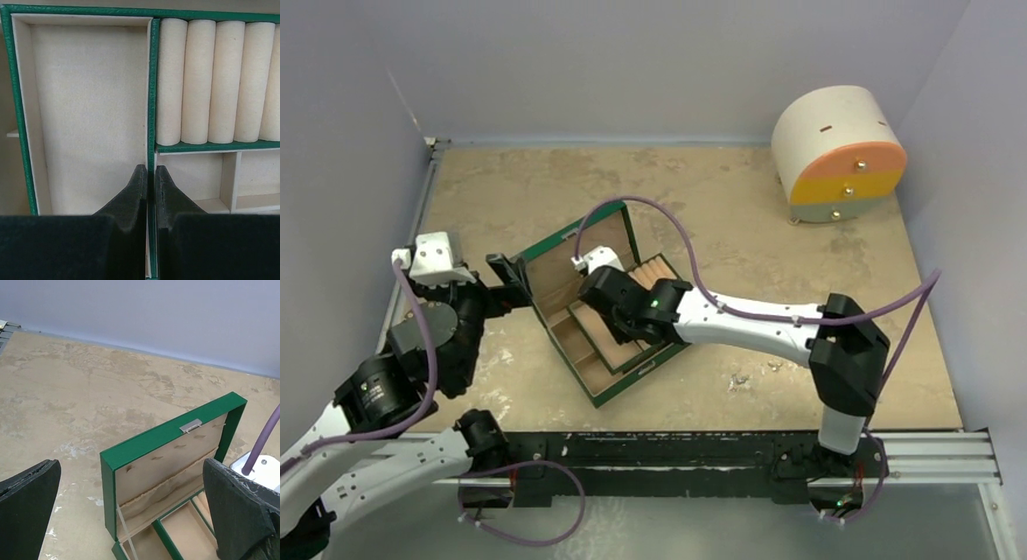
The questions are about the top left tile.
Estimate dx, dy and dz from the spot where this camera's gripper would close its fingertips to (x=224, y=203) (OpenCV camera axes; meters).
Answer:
(0.049, 0.024, 0.015)

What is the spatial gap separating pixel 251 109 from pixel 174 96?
43 mm

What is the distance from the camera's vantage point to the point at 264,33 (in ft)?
0.40

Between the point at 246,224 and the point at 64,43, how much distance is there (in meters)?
0.13

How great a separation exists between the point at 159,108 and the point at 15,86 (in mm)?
69

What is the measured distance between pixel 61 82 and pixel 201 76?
0.07 metres

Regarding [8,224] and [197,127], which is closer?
[8,224]

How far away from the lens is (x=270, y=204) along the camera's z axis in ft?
0.53

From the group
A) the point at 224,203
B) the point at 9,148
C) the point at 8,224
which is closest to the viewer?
the point at 8,224

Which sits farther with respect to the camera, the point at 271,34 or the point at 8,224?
the point at 271,34

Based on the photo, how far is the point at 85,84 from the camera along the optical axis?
0.14m

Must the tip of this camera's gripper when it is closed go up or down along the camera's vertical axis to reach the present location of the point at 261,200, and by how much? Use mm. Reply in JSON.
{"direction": "down", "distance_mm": 23}

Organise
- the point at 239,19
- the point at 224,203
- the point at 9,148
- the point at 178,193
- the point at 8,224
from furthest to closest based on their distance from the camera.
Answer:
the point at 9,148 > the point at 224,203 > the point at 239,19 > the point at 178,193 > the point at 8,224

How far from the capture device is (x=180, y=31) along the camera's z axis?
0.12m

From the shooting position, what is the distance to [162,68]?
0.12 m

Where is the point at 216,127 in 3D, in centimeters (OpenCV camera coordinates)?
(4.2, -0.7, 13.5)

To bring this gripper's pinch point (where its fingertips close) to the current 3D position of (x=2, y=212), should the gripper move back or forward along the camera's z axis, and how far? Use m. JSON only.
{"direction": "forward", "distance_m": 0.043}

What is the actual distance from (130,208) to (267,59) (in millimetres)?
103

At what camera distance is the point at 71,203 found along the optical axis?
0.16 metres

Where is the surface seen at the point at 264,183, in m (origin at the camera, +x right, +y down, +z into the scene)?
(0.087, 0.030, 0.171)

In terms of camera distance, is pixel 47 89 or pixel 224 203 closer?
pixel 47 89

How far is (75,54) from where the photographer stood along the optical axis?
0.440 feet

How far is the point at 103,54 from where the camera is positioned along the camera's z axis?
0.14 metres

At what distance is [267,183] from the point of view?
171 millimetres

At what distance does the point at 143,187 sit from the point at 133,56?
2.84 inches

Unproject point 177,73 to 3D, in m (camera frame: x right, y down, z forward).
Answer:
(0.019, -0.033, 0.126)

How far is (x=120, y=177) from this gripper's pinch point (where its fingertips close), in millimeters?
21
